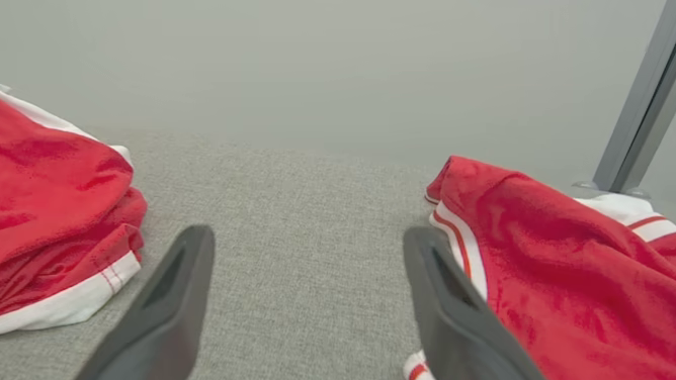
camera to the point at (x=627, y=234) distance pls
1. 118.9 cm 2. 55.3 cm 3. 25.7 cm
3

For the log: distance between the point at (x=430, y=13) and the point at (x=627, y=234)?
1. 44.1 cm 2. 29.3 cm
1

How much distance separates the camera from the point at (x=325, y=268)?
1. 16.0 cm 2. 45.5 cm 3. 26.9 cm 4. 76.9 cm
3

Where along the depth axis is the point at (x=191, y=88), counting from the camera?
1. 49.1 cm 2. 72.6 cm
2

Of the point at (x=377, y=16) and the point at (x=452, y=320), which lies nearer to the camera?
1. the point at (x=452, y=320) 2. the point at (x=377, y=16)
1

